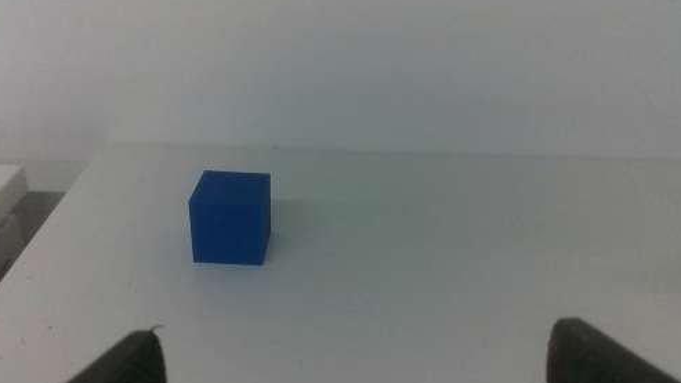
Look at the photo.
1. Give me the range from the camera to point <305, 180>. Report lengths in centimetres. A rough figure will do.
roughly 58 cm
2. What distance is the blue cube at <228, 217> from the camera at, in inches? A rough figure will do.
roughly 17 in
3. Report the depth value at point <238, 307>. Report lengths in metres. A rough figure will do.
roughly 0.41 m
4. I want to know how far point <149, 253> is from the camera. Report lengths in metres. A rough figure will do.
roughly 0.46 m
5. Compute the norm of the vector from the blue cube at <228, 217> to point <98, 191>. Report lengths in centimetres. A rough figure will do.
roughly 17 cm
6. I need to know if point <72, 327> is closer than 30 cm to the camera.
no
